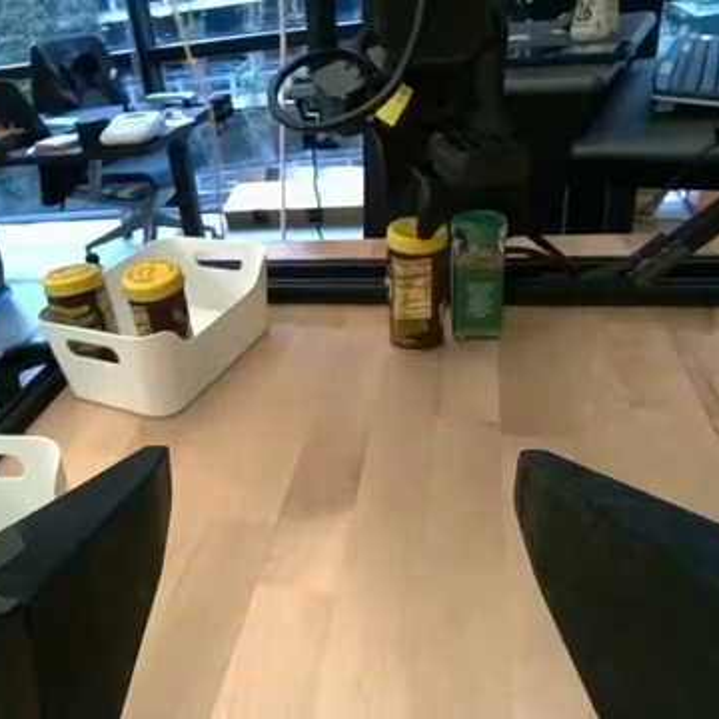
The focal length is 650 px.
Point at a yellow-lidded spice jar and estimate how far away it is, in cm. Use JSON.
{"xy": [152, 282], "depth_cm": 50.0}
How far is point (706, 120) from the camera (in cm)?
82.2
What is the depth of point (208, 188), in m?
3.409
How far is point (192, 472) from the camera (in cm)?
47.5
